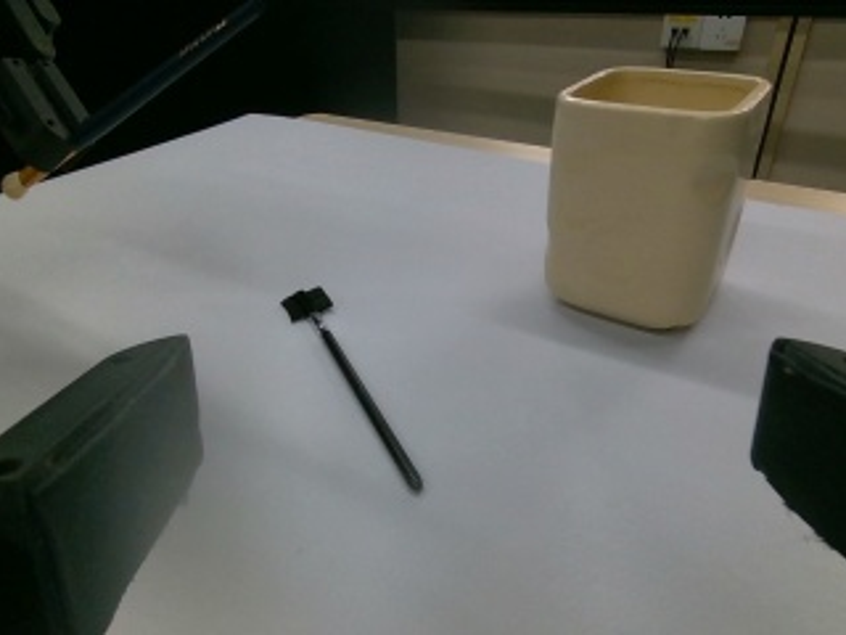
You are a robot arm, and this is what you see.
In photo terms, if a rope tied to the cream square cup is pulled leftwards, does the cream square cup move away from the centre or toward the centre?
toward the centre
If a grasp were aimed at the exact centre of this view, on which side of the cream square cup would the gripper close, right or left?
left
